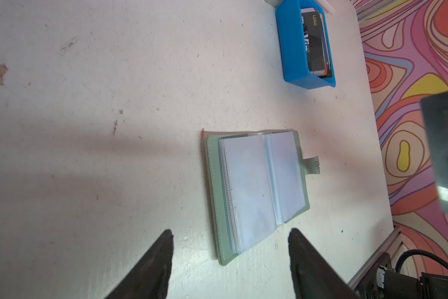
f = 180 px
Judging by the image, which way, down or up, should the tray @ 291,45 go to reach the holder @ 257,191?
down
Does a forward move of 100 millimetres leave the gripper's fingertips short of the tray @ 291,45?
Yes
Would the fingers be to the right of the holder @ 257,191 in this picture?
No
Should a helper move the tray @ 291,45 left or right, as seen here, to put it in line with the gripper?
left
